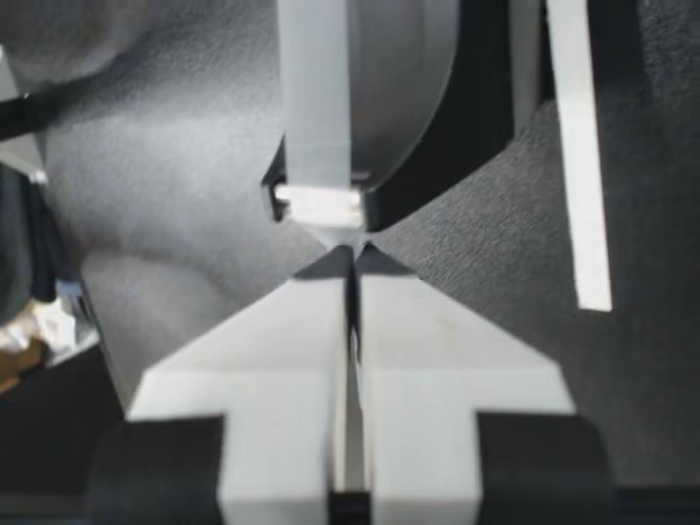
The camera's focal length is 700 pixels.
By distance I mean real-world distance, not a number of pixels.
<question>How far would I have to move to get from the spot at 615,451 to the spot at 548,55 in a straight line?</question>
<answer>11.6 centimetres</answer>
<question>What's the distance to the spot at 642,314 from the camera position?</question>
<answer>18.2 centimetres</answer>
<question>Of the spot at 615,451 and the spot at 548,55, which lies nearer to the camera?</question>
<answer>the spot at 548,55</answer>
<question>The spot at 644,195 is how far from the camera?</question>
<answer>16.8 centimetres</answer>
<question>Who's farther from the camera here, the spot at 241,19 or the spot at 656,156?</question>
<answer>the spot at 241,19</answer>
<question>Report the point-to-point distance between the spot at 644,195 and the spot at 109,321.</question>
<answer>32.9 centimetres</answer>
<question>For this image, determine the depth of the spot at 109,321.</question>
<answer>41.5 centimetres</answer>
